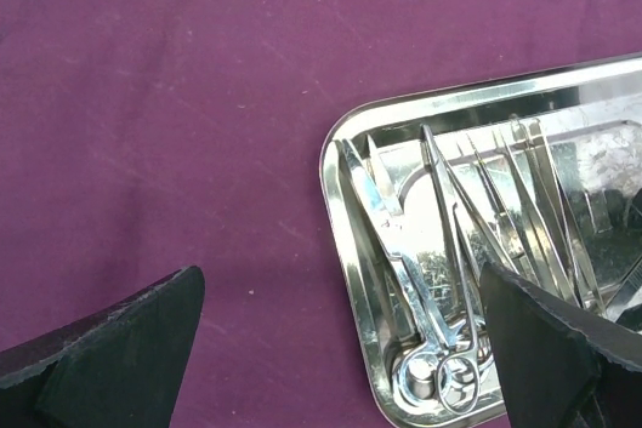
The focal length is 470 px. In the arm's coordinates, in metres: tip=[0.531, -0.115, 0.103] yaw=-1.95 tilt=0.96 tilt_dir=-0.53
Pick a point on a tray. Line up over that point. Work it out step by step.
Tray: pixel (631, 123)
Spot straight below the gripper: (312, 260)
Gap right in the image: about 0.187 m
Gap up in the image: about 0.080 m
Image right, in the arm's axes = (cos(yaw), sin(yaw)) = (cos(-1.95), sin(-1.95)) = (-0.370, -0.929)
Image up, in the arm's axes = (-sin(yaw), cos(yaw)) = (0.929, -0.370)
Move = gap right * image right + gap up * image up = 0.187 * (-0.370, -0.929) + 0.080 * (0.929, -0.370) = (0.005, -0.203) m
New position = tip + move = (0.531, -0.115) + (0.005, -0.203) = (0.536, -0.318) m
Length of the move = sqrt(0.005^2 + (-0.203)^2) = 0.203 m
Lined up already (within 0.02 m)? 0.203 >= 0.02, so no
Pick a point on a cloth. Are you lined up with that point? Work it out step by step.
Cloth: pixel (172, 49)
Spot straight below the gripper: (312, 260)
Gap right in the image: about -0.067 m
Gap up in the image: about 0.098 m
Image right, in the arm's axes = (cos(yaw), sin(yaw)) = (cos(-1.95), sin(-1.95)) = (-0.370, -0.929)
Image up, in the arm's axes = (-sin(yaw), cos(yaw)) = (0.929, -0.370)
Move = gap right * image right + gap up * image up = -0.067 * (-0.370, -0.929) + 0.098 * (0.929, -0.370) = (0.116, 0.026) m
New position = tip + move = (0.531, -0.115) + (0.116, 0.026) = (0.647, -0.089) m
Length of the move = sqrt(0.116^2 + 0.026^2) = 0.119 m
Lined up (within 0.02 m)? 0.119 >= 0.02, so no
